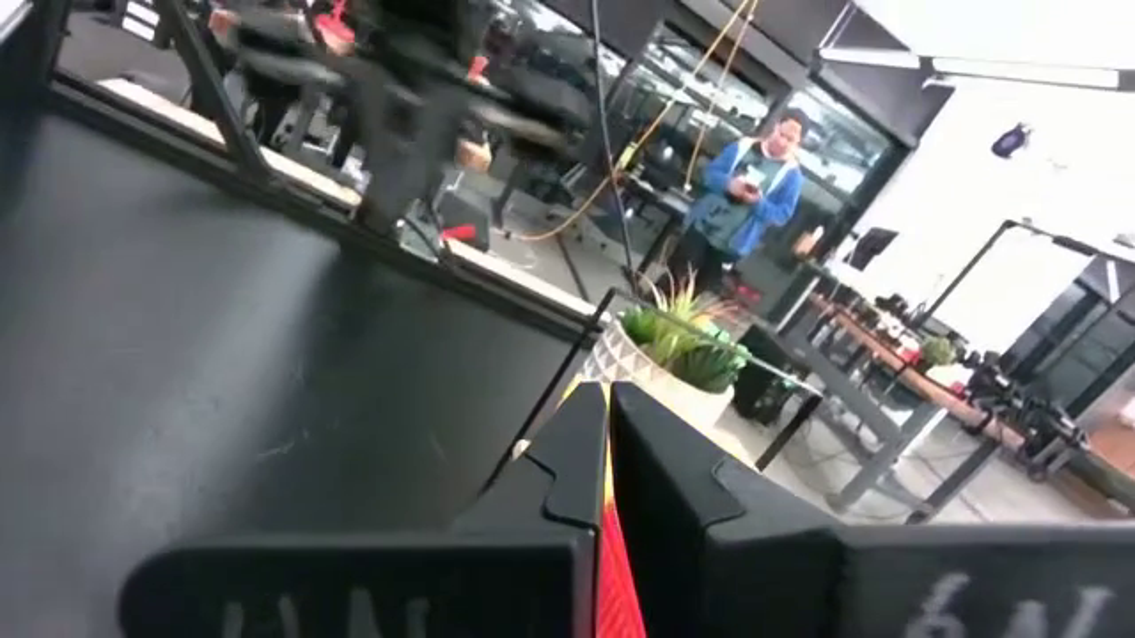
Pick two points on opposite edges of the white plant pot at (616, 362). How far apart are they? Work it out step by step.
Actual span ~ 12.1 cm
Edges: (595, 347), (717, 419)
Apparent span = sqrt((717 - 595)**2 + (419 - 347)**2) = 142 px
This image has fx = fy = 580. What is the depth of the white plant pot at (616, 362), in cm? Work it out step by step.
Distance from the camera = focal length * actual span / apparent span = 580 * 12.1 / 142 = 49.4 cm
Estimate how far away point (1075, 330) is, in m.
3.731
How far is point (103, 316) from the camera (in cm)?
38.6
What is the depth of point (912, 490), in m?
3.270
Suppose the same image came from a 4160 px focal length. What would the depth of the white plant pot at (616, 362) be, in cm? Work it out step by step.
Distance from the camera = focal length * actual span / apparent span = 4160 * 12.1 / 142 = 354.5 cm
